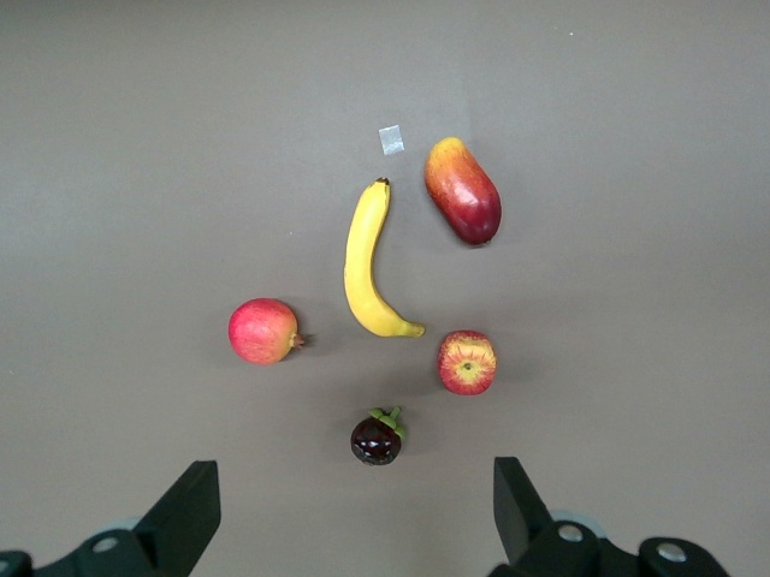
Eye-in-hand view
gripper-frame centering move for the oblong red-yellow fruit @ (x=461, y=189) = Right 8.6 cm / up 14.3 cm.
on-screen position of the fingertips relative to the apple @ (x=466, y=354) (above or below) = Below.
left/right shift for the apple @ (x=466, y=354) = Right 9.4 cm.
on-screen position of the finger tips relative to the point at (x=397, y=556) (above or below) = Above.
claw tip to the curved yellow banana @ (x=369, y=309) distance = 37.8 cm.
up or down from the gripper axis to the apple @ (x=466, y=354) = Down.
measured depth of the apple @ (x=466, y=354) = 51.1 cm.
